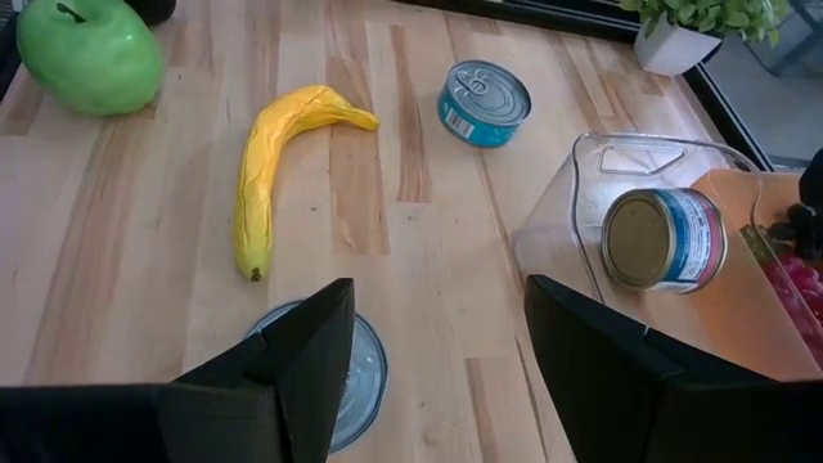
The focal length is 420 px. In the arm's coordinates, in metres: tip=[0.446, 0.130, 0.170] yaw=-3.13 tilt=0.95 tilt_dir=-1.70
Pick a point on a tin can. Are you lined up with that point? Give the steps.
Tin can: pixel (365, 383)
Spot straight below the gripper: (376, 404)
Error right in the picture ~ -0.006 m
Error up in the picture ~ 0.011 m
Picture right, in the arm's axes = (cos(yaw), sin(yaw)) = (cos(-3.13), sin(-3.13)) = (-1.000, -0.012)
Picture up, in the arm's axes = (-sin(yaw), cos(yaw)) = (0.012, -1.000)
Move = error right * picture right + error up * picture up = -0.006 * (-1.000, -0.012) + 0.011 * (0.012, -1.000) = (0.006, -0.011) m
Goal = tip + move = (0.446, 0.130) + (0.006, -0.011) = (0.452, 0.119) m
Distance to move = sqrt(0.006**2 + (-0.011)**2) = 0.013 m
Lined up (within 0.02 m)? 0.013 < 0.02, so yes
